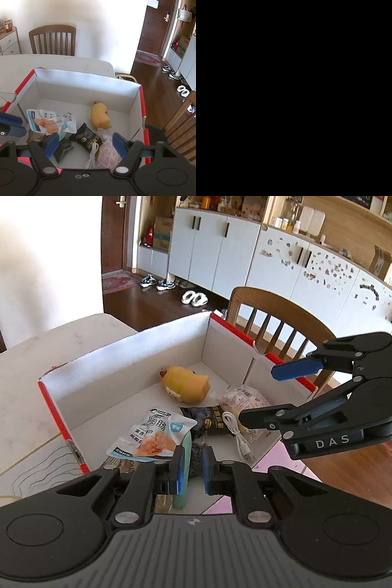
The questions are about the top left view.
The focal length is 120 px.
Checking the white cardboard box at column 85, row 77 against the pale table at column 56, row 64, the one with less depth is the white cardboard box.
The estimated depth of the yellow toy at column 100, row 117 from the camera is 278 mm.
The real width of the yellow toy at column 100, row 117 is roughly 42 mm.
